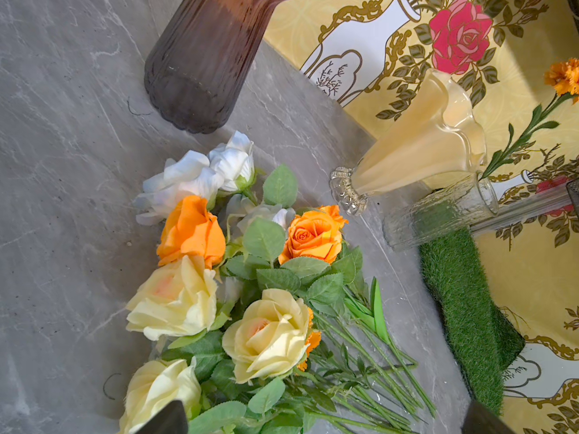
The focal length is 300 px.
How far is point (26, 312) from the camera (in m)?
0.24
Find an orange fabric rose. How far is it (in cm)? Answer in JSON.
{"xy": [193, 235], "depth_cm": 26.2}
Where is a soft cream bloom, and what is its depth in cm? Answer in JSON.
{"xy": [173, 303], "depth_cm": 22.7}
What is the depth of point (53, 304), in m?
0.25
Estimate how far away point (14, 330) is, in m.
0.23
